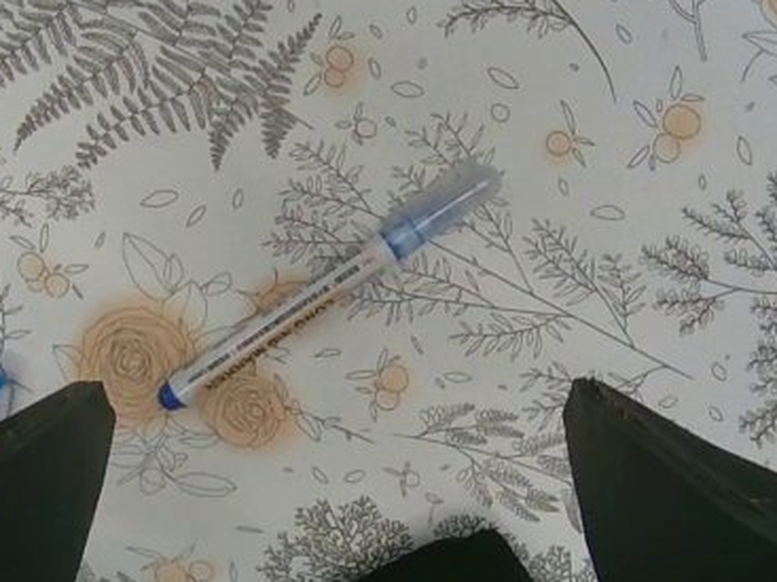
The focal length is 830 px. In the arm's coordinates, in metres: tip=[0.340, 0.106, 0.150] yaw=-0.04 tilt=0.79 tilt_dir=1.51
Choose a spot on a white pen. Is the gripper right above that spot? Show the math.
White pen: at (473, 183)
Spot straight below the gripper: (333, 315)
Offset right in the picture ≈ 0.046 m
Offset up in the picture ≈ 0.045 m
Picture right, in the arm's axes = (cos(yaw), sin(yaw)) = (cos(-0.04), sin(-0.04)) = (0.999, -0.040)
Picture up, in the arm's axes = (-sin(yaw), cos(yaw)) = (0.040, 0.999)
Move = offset right · picture right + offset up · picture up = 0.046 · (0.999, -0.040) + 0.045 · (0.040, 0.999) = (0.048, 0.043) m
Goal = tip + move = (0.340, 0.106) + (0.048, 0.043) = (0.388, 0.149) m
Distance to move = √(0.048² + 0.043²) = 0.064 m
Lined up (within 0.02 m)? 0.064 ≥ 0.02, so no
